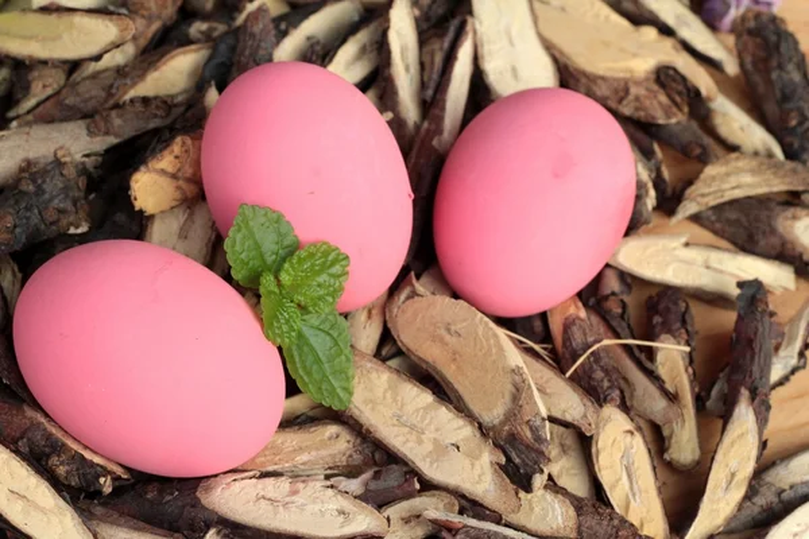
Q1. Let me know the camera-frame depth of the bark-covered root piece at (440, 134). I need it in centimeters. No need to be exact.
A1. 32 cm

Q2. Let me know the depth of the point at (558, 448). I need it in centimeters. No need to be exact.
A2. 30 cm

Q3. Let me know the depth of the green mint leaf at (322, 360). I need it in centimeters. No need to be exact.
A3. 28 cm

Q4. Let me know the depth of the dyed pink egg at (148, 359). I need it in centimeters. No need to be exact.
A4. 26 cm

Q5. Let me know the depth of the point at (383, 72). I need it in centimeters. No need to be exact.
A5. 33 cm

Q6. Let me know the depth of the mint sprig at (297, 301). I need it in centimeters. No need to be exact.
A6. 28 cm

